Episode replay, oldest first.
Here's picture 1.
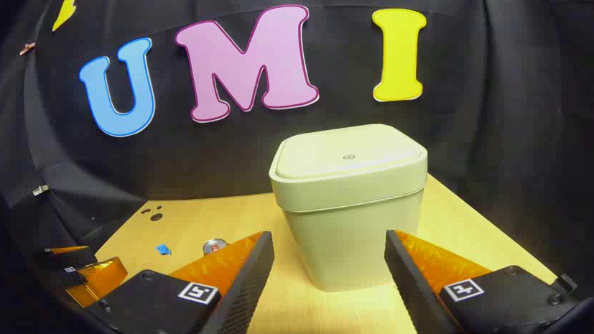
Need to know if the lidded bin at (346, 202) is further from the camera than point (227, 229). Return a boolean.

False

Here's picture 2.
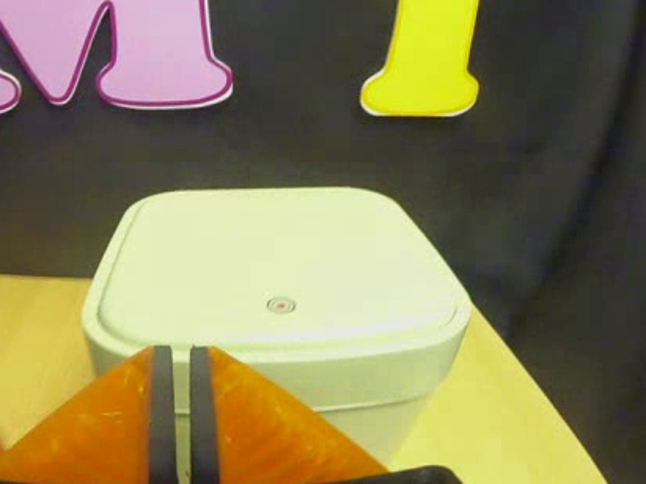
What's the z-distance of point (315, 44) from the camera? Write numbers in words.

Four hundred ninety-four millimetres

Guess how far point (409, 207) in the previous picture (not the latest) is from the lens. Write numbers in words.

Two hundred fifty-seven millimetres

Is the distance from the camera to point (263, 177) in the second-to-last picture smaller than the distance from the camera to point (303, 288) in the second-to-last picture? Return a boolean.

False

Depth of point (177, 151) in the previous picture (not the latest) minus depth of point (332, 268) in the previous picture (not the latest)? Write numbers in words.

Three hundred twenty-nine millimetres

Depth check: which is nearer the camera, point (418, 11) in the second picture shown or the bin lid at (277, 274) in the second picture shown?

The bin lid at (277, 274) in the second picture shown

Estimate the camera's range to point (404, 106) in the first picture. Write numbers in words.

Five hundred seventy-eight millimetres

